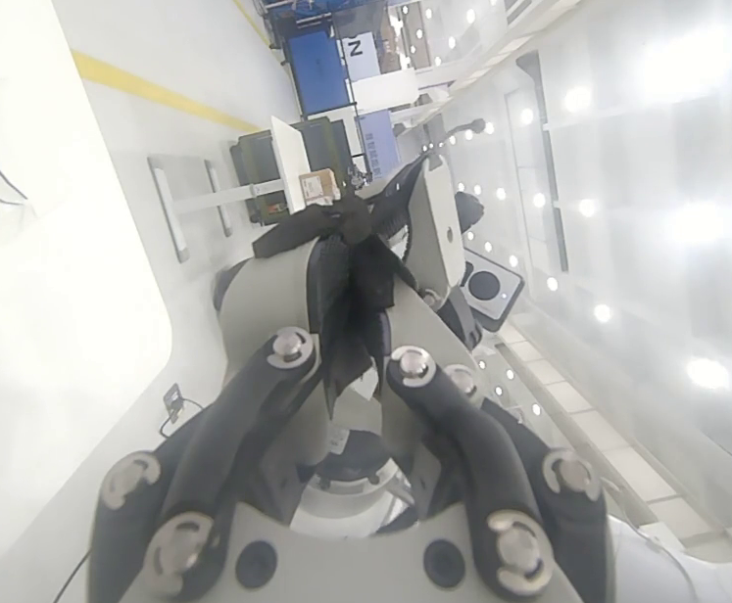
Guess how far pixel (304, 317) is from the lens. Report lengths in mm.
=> 111 mm.
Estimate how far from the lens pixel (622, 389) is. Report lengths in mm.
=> 6189 mm.
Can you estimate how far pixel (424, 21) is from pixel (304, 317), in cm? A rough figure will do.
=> 811 cm.
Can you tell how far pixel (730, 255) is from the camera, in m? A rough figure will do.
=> 4.43 m.
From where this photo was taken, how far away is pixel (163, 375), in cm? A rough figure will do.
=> 176 cm.
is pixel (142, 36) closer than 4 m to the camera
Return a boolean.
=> True
